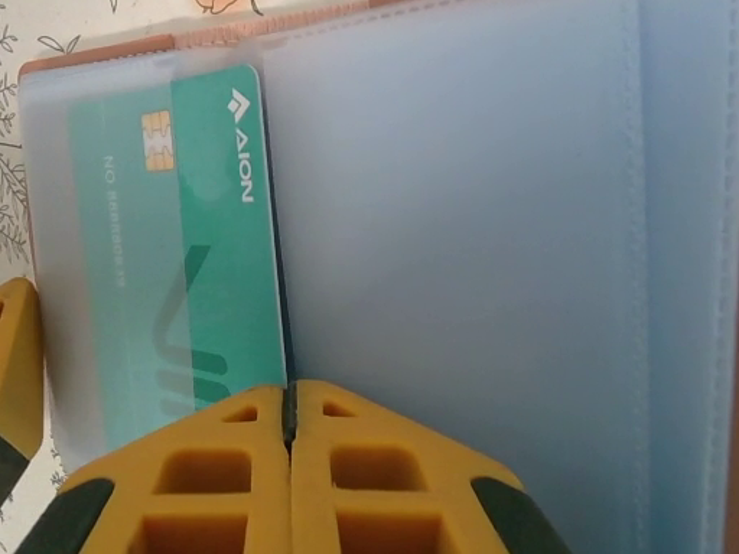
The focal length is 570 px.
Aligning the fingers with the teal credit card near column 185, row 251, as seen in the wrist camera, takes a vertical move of 1.9 centimetres up.
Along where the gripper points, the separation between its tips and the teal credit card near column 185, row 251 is 2.1 centimetres.
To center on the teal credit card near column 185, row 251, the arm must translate left.
